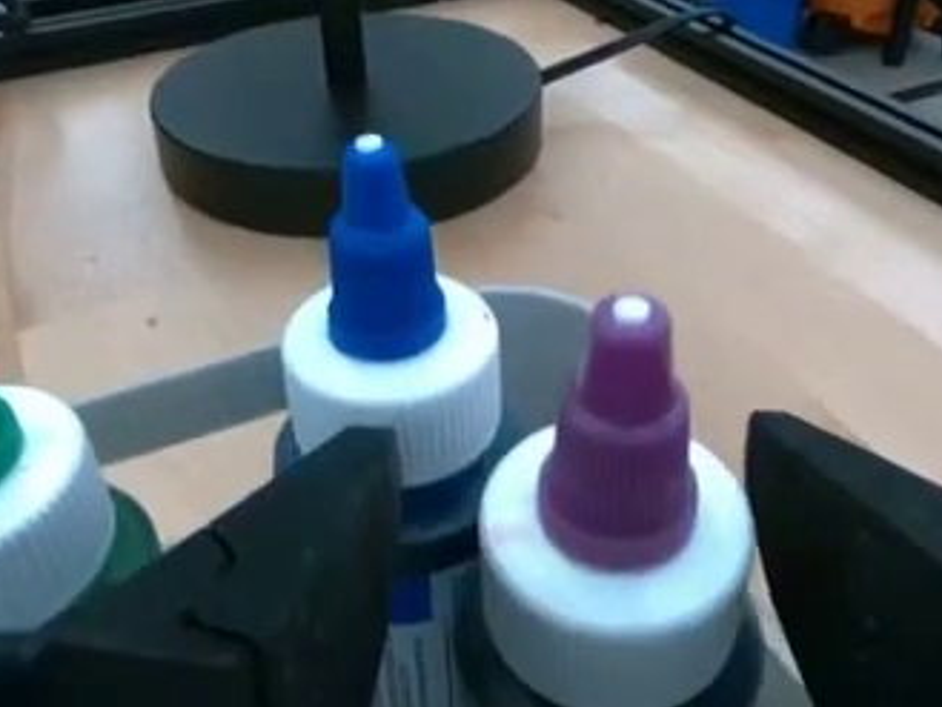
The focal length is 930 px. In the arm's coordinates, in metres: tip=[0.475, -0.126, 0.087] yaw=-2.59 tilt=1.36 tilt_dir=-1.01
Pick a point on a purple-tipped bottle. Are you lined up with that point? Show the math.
Purple-tipped bottle: at (619, 519)
Spot straight below the gripper: below the image
Error right in the image ≈ 0.001 m
Error up in the image ≈ -0.023 m, ignoring height (the point only appears above the landing spot because of the viewpoint)
Image right, in the arm's axes = (cos(yaw), sin(yaw)) = (cos(-2.59), sin(-2.59)) = (-0.852, -0.524)
Image up, in the arm's axes = (-sin(yaw), cos(yaw)) = (0.524, -0.852)
Move = error right × image right + error up × image up = 0.001 × (-0.852, -0.524) + (-0.023) × (0.524, -0.852) = (-0.013, 0.019) m
Target = tip + move = (0.475, -0.126) + (-0.013, 0.019) = (0.462, -0.107) m
Distance to move = √((-0.013)² + 0.019²) = 0.023 m
Lined up (within 0.02 m)? 0.023 ≥ 0.02, so no
